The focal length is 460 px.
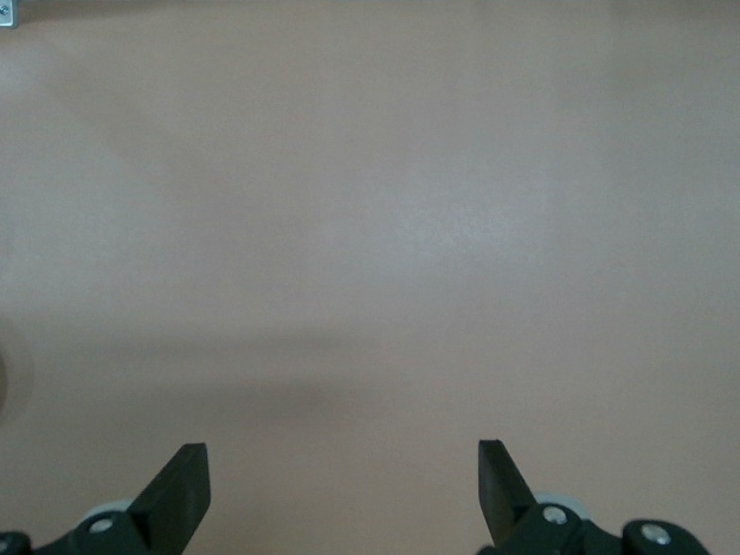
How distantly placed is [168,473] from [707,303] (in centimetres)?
72.9

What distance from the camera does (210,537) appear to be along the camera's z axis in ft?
2.132

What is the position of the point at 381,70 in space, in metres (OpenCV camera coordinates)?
(0.016, -0.286, 0.631)

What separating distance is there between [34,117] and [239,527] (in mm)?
646

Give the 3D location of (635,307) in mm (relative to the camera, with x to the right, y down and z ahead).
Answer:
(371, 41, 632)

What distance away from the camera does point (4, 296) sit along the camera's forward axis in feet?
2.133

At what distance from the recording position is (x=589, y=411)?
0.637 meters

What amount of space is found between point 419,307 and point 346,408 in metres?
0.176

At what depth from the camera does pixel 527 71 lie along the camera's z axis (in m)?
0.626

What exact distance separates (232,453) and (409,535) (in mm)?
276

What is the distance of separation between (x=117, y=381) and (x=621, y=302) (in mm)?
718

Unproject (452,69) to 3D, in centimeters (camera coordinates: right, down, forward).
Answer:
(11.4, -28.7, 62.8)

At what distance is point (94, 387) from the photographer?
651mm

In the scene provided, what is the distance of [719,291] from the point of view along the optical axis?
2.061ft

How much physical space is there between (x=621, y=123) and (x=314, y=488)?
0.666m

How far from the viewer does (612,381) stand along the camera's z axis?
2.084ft

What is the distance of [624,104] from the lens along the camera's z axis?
24.55 inches

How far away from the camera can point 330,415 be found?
0.644 metres
